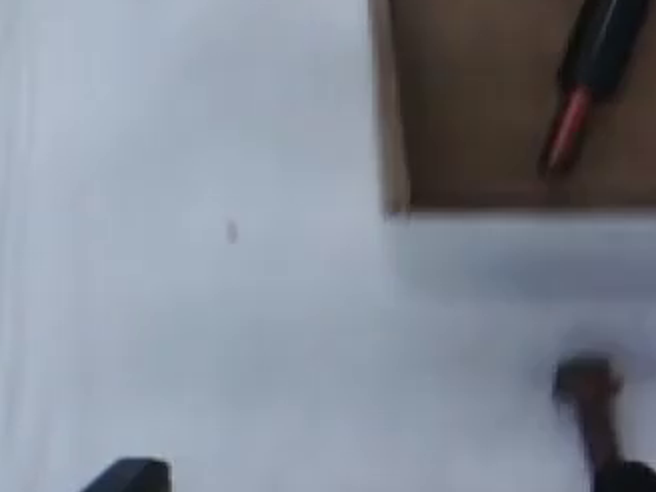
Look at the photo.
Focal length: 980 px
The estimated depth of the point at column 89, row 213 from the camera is 11.7 inches.
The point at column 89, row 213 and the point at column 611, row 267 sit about 6.3 inches from each other.
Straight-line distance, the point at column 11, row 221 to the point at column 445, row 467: 5.8 inches.
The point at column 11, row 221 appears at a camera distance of 11.7 inches.
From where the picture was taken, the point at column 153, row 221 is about 11.8 inches away.
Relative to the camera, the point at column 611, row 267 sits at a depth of 11.8 inches.
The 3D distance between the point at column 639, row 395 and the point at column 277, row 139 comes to 5.3 inches.
